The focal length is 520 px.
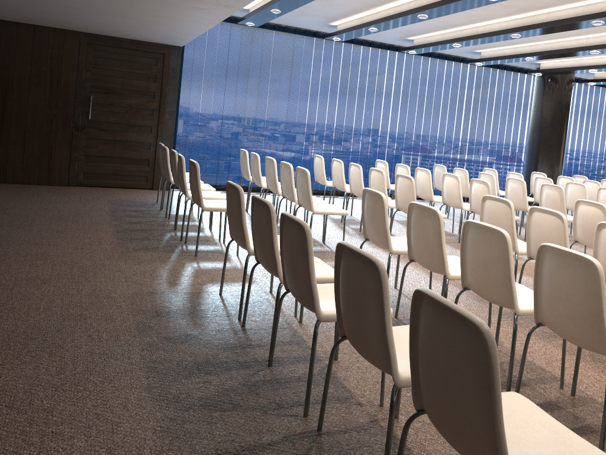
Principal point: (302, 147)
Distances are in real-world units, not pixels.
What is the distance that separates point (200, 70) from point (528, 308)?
7.34 m

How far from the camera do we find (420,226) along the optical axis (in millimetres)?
3544

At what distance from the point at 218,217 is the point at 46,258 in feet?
9.09

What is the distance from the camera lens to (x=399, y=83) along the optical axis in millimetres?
10700

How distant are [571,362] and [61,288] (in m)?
3.53

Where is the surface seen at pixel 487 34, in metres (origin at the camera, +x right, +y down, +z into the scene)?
(2.74, -1.67, 7.72)

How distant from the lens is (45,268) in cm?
417

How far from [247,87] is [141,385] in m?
7.32

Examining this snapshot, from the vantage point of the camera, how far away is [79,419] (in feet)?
7.30

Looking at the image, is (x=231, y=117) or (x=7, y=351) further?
(x=231, y=117)

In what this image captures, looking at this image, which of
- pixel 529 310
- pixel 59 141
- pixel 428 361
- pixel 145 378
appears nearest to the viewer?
pixel 428 361

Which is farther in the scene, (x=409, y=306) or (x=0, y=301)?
(x=409, y=306)

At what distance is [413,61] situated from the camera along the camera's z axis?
10763mm

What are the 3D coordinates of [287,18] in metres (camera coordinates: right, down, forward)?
(-0.27, -2.23, 8.99)

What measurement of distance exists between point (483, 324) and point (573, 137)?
1290cm

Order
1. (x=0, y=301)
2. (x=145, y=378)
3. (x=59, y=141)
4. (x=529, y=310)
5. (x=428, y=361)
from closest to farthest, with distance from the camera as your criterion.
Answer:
(x=428, y=361) < (x=145, y=378) < (x=529, y=310) < (x=0, y=301) < (x=59, y=141)

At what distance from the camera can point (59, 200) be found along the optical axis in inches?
277

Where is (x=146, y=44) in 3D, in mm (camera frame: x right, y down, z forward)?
(-2583, -1701, 8560)

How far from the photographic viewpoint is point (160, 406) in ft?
7.82

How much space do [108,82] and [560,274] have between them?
7558 mm

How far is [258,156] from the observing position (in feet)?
23.4

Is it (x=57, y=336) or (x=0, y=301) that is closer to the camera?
(x=57, y=336)

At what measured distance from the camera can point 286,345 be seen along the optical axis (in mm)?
3178
